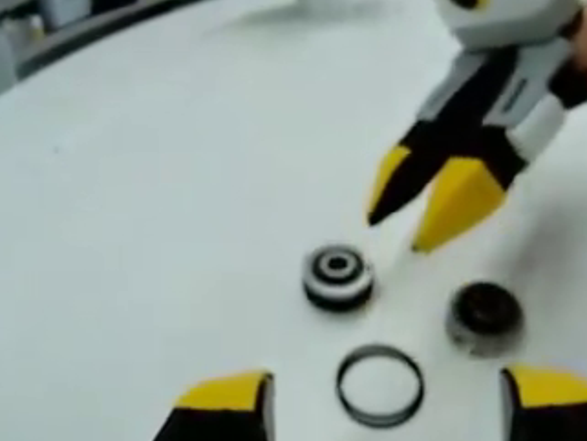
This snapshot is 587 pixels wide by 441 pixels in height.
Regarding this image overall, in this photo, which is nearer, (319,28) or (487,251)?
(487,251)

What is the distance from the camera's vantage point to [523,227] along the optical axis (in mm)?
246

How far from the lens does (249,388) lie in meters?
0.102

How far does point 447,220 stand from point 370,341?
8.2 cm

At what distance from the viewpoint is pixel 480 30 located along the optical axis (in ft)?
0.601

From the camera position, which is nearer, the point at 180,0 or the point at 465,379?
the point at 465,379

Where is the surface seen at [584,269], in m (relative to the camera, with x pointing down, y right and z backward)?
(0.038, 0.194, -0.209)

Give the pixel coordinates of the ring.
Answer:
[383, 385]

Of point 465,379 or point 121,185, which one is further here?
point 121,185

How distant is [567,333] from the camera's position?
0.179 meters

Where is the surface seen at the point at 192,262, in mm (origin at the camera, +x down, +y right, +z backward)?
(29, -71, -267)

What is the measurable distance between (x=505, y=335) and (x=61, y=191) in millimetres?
413

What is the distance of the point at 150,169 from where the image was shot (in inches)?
14.43

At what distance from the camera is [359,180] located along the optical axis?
12.30 inches

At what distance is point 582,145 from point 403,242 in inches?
9.59

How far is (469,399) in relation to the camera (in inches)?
6.62

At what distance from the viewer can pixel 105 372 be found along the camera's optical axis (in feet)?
0.680
